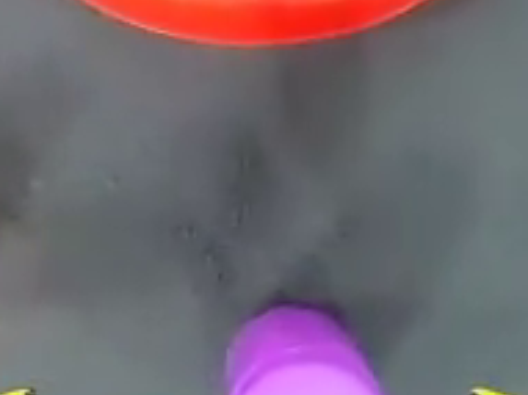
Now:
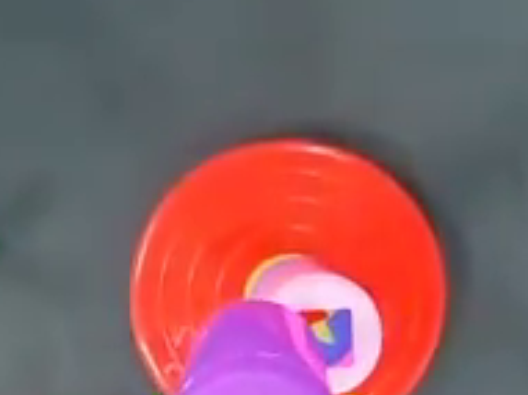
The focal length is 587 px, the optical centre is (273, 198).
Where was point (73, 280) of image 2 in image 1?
out of view
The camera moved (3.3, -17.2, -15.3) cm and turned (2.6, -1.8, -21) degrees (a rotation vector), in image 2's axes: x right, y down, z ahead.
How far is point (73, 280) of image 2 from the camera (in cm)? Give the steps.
Match in image 1: out of view, so can't triangulate
Estimated depth: about 32.0 cm
